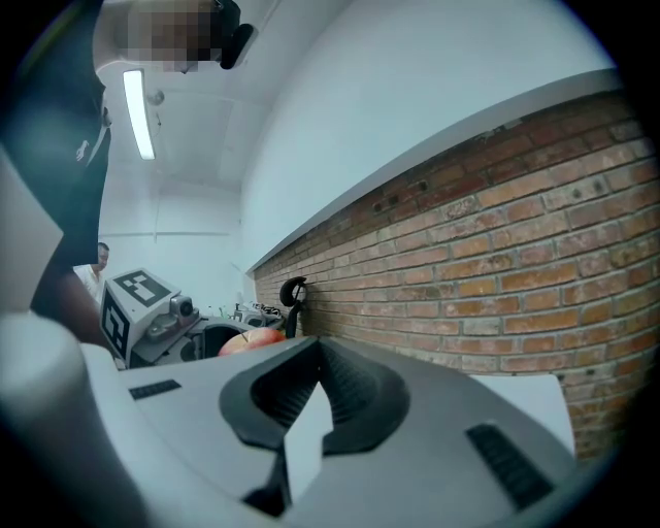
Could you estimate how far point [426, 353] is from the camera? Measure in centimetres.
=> Around 43.5 centimetres.
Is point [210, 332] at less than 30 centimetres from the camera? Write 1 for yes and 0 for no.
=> 1
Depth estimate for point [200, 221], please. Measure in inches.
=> The depth is 78.8 inches.
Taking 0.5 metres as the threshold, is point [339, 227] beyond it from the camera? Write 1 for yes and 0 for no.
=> 1
